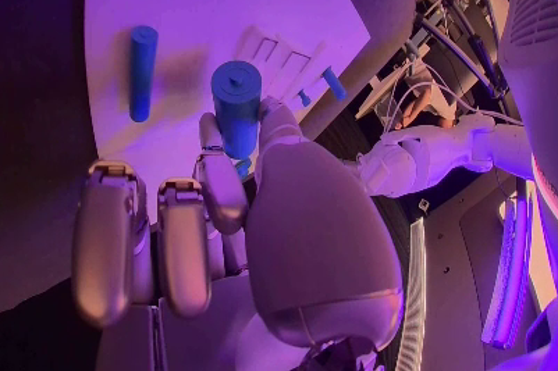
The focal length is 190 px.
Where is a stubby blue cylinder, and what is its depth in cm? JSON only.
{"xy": [144, 39], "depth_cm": 7.5}
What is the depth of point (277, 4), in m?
0.123
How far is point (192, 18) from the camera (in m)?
0.095
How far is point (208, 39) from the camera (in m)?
0.114
